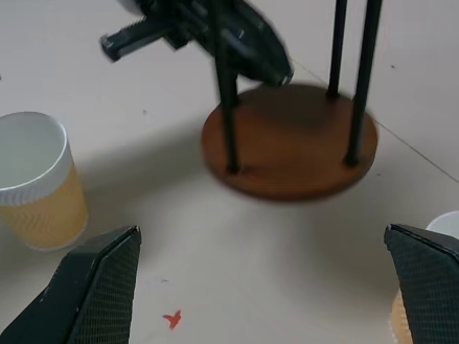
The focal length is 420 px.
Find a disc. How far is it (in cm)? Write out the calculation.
Position in the image: (293, 132)
Endpoints: (202, 142), (376, 142)
Span in pixels = 376 − 202 = 174 px
Actual span ≈ 9.8 cm
Depth = focal length × actual span / span in pixels = 420 × 9.8 / 174 = 23.7 cm
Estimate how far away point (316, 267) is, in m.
0.308
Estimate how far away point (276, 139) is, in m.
0.236
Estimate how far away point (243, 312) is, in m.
0.288
